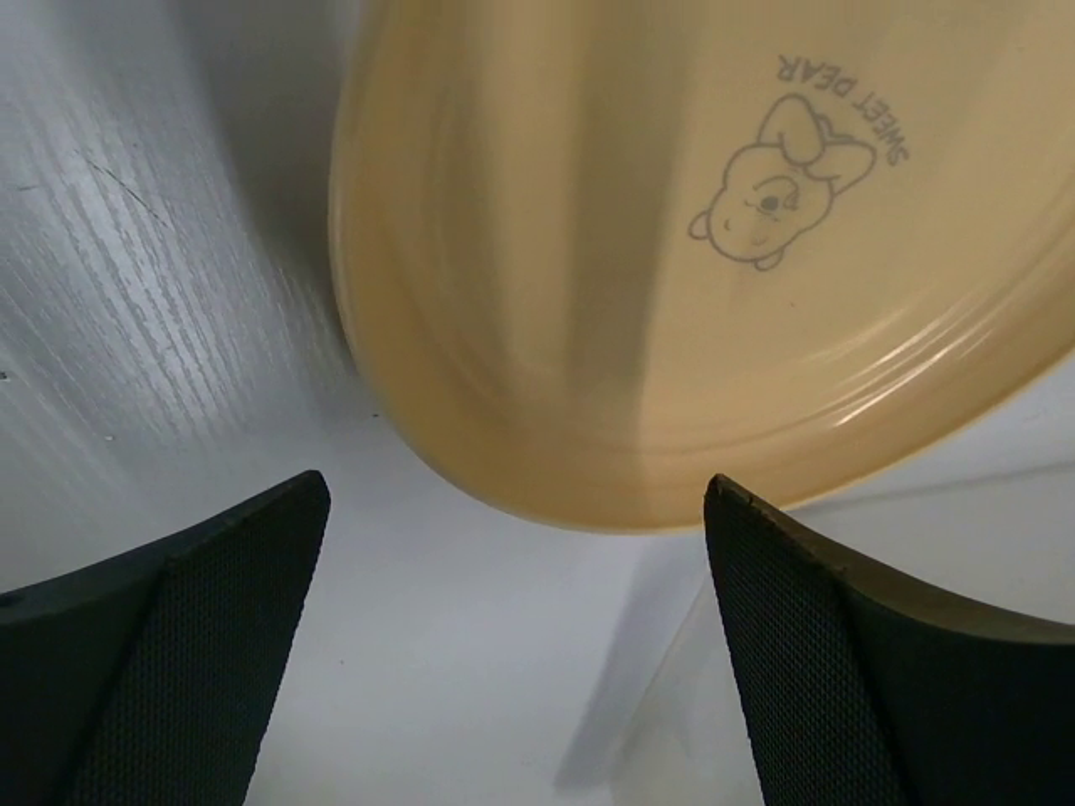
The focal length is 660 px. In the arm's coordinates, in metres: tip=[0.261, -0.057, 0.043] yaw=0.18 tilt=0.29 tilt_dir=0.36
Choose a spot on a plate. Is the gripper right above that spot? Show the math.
Plate: at (672, 252)
Going straight down, the gripper lands at: (491, 421)
Offset right in the image ≈ 0.047 m
Offset up in the image ≈ 0.033 m
Image right, in the arm's axes = (cos(yaw), sin(yaw)) = (cos(0.18), sin(0.18)) = (0.984, 0.179)
Image up, in the arm's axes = (-sin(yaw), cos(yaw)) = (-0.179, 0.984)
Move = offset right * image right + offset up * image up = 0.047 * (0.984, 0.179) + 0.033 * (-0.179, 0.984) = (0.040, 0.041) m
Goal = tip + move = (0.261, -0.057) + (0.040, 0.041) = (0.301, -0.016) m
Distance to move = sqrt(0.040^2 + 0.041^2) = 0.057 m
Lined up (within 0.02 m)? 0.057 >= 0.02, so no
